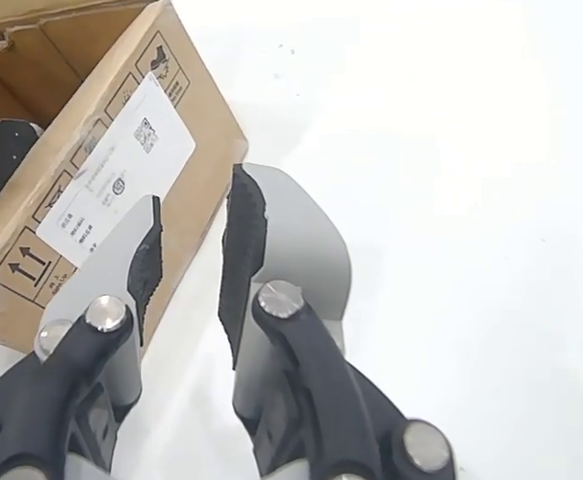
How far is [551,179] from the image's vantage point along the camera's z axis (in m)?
0.310

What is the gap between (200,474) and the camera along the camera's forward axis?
0.931 feet

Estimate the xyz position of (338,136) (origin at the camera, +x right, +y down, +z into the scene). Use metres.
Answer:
(0.038, -0.086, 0.378)

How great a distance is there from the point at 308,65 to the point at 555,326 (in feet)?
0.982

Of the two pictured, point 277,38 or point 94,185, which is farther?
point 277,38

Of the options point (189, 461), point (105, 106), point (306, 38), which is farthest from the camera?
point (306, 38)

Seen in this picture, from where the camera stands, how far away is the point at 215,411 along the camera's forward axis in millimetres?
300

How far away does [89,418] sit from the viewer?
70 mm

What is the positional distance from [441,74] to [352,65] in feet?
0.261

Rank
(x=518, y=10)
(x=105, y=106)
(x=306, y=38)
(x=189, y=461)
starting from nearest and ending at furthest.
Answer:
1. (x=105, y=106)
2. (x=189, y=461)
3. (x=518, y=10)
4. (x=306, y=38)

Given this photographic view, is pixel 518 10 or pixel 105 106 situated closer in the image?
pixel 105 106

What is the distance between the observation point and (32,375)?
0.222ft

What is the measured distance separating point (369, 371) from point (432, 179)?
14.3cm

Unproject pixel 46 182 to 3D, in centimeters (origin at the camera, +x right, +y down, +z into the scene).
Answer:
(-12.8, -2.9, 20.9)

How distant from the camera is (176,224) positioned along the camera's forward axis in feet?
1.046

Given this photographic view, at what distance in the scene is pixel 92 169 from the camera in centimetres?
23.4

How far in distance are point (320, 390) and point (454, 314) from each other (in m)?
0.236

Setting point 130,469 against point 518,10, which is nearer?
point 130,469

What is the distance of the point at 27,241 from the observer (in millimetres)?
210

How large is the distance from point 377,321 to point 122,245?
0.734 ft

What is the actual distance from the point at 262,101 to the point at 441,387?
29.0 centimetres

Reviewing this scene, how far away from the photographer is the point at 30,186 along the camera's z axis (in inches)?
8.21

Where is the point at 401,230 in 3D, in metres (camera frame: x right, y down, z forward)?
(0.073, -0.007, 0.324)
